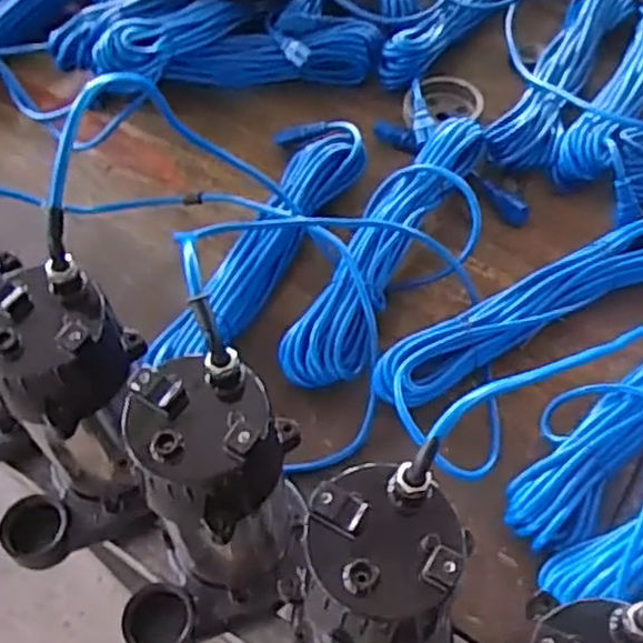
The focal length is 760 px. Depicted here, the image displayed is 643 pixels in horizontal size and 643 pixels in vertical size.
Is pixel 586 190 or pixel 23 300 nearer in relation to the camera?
pixel 23 300

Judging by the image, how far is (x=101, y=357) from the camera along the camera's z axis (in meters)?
0.501

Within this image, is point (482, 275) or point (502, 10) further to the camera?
point (502, 10)

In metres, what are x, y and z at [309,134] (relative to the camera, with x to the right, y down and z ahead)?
(-0.014, -0.213, 0.878)

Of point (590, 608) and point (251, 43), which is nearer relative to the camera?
point (590, 608)

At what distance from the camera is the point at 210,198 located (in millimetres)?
827

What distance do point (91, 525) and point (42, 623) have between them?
2.925 ft

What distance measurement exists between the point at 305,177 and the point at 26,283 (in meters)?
0.378

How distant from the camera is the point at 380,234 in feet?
2.433

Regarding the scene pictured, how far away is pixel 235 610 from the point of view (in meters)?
0.571

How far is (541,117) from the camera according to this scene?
2.827 feet

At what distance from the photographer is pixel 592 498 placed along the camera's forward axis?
622 mm

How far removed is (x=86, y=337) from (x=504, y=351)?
39.9 centimetres

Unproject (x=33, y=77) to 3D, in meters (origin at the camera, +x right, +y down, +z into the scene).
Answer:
(-0.369, -0.313, 0.984)

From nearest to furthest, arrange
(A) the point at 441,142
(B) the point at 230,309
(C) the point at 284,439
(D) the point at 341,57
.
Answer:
(C) the point at 284,439 → (B) the point at 230,309 → (A) the point at 441,142 → (D) the point at 341,57

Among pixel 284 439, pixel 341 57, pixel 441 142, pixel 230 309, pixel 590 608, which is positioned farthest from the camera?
pixel 341 57

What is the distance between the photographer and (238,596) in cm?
57.1

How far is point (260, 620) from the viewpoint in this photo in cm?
58.3

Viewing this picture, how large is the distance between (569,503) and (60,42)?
726 mm

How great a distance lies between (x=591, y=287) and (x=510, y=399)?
138 mm

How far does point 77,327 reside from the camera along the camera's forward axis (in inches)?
18.62

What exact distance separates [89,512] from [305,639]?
0.210m

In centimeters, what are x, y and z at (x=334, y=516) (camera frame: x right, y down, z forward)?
(0.7, 10.3, 39.7)
